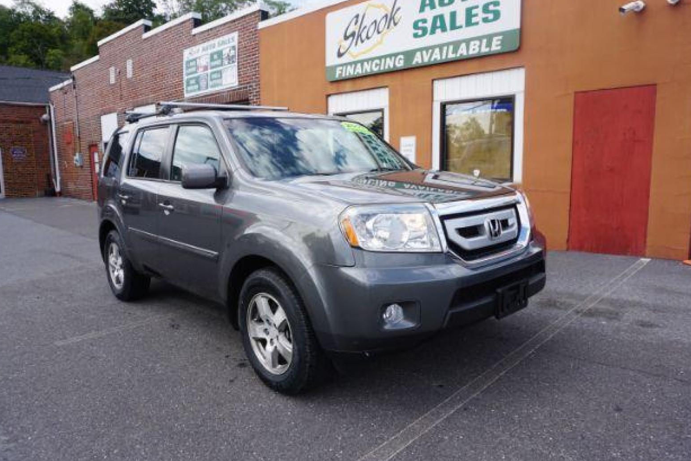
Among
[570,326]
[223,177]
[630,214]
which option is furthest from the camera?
[630,214]

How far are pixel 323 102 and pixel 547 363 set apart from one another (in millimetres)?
8005

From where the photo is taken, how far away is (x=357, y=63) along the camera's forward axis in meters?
9.83

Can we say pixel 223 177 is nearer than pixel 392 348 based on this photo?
No

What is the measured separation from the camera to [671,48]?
21.4 ft

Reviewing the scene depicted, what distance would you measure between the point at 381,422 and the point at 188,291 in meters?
2.04

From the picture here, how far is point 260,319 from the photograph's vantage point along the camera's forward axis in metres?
3.50

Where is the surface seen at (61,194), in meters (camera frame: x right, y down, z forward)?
(-12.14, -1.54, 22.77)

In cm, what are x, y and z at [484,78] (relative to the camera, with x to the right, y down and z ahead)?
(212, -232, 820)

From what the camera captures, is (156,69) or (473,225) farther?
(156,69)

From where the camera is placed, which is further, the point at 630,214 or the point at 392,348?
the point at 630,214

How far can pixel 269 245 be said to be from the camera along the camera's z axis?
3219 millimetres

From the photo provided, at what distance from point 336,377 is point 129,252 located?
268 cm

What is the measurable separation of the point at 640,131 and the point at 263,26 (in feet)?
26.5

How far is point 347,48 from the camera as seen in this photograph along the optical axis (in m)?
9.98

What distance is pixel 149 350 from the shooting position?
419 cm

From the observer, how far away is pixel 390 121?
955 centimetres

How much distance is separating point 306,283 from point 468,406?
1197 millimetres

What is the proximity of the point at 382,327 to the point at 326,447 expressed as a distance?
26.8 inches

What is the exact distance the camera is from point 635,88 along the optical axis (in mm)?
6827

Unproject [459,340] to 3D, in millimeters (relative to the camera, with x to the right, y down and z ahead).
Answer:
(889, 852, 4172)

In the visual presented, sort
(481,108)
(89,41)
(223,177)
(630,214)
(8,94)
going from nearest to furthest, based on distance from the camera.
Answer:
(223,177)
(630,214)
(481,108)
(8,94)
(89,41)

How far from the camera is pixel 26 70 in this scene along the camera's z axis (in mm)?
26909
